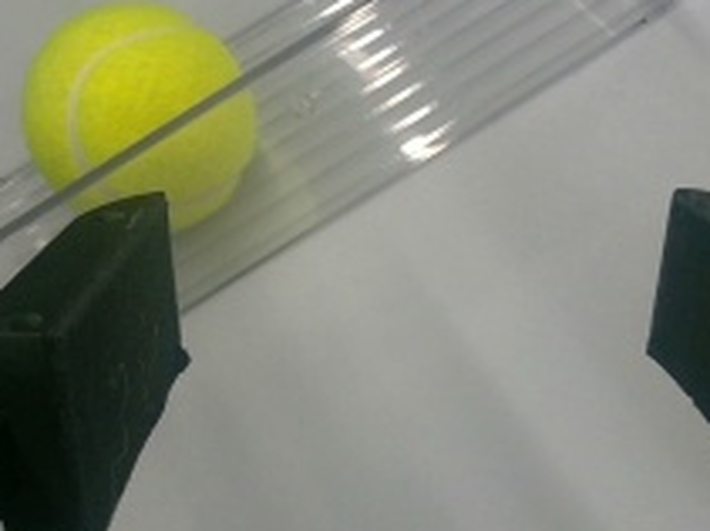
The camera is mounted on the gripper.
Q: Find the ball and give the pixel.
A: column 139, row 112
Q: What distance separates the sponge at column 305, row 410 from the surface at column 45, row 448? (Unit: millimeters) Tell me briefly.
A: I don't see a sponge.
